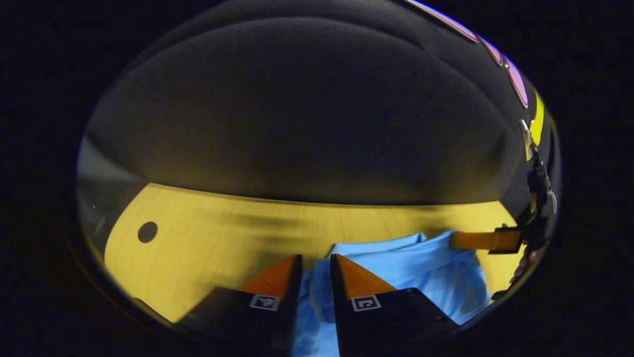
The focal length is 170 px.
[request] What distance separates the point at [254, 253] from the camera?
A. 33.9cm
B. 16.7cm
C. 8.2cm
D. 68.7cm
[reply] B
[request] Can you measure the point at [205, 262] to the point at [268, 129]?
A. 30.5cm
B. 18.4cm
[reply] B
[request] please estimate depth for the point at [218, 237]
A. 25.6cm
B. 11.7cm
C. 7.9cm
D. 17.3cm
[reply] D
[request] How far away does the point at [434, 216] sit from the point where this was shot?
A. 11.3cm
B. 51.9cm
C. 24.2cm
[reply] C
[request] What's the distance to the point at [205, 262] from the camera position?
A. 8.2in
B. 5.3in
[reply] B
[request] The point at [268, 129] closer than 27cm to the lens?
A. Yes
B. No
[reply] A
